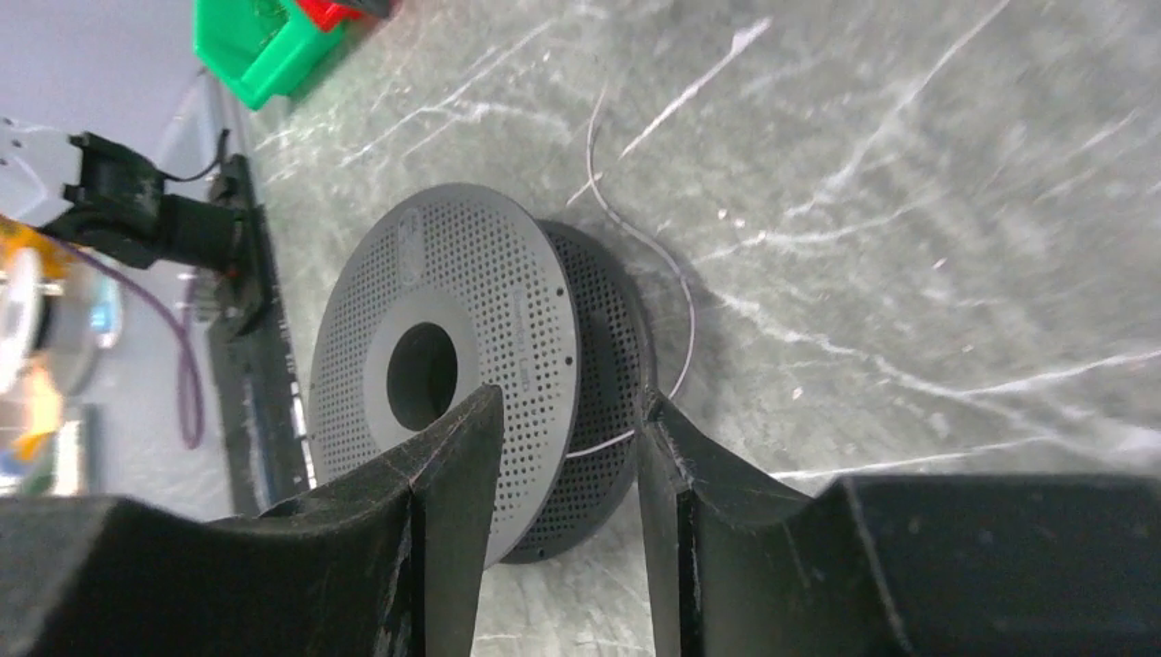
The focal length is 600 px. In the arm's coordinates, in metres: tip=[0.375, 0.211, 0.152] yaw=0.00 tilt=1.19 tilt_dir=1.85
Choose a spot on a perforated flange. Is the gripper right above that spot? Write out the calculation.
Perforated flange: pixel (449, 293)
Where the gripper would land: (763, 427)
Gap right in the image ≈ -0.129 m
Gap up in the image ≈ 0.066 m
Image right, in the arm's axes = (cos(yaw), sin(yaw)) = (cos(0.00), sin(0.00)) = (1.000, 0.000)
Image up, in the arm's axes = (-sin(yaw), cos(yaw)) = (0.000, 1.000)
Move = gap right × image right + gap up × image up = -0.129 × (1.000, 0.000) + 0.066 × (0.000, 1.000) = (-0.129, 0.066) m
Goal = tip + move = (0.375, 0.211) + (-0.129, 0.066) = (0.246, 0.277) m
Length of the move = √((-0.129)² + 0.066²) = 0.145 m
Lined up (within 0.02 m)? 0.145 ≥ 0.02, so no
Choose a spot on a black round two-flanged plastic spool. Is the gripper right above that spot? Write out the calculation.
Black round two-flanged plastic spool: pixel (618, 368)
Where the gripper would land: (763, 427)
Gap right in the image ≈ -0.073 m
Gap up in the image ≈ 0.032 m
Image right, in the arm's axes = (cos(yaw), sin(yaw)) = (cos(0.00), sin(0.00)) = (1.000, 0.000)
Image up, in the arm's axes = (-sin(yaw), cos(yaw)) = (0.000, 1.000)
Move = gap right × image right + gap up × image up = -0.073 × (1.000, 0.000) + 0.032 × (0.000, 1.000) = (-0.073, 0.032) m
Goal = tip + move = (0.375, 0.211) + (-0.073, 0.032) = (0.302, 0.243) m
Length of the move = √((-0.073)² + 0.032²) = 0.080 m
Lined up (within 0.02 m)? 0.080 ≥ 0.02, so no
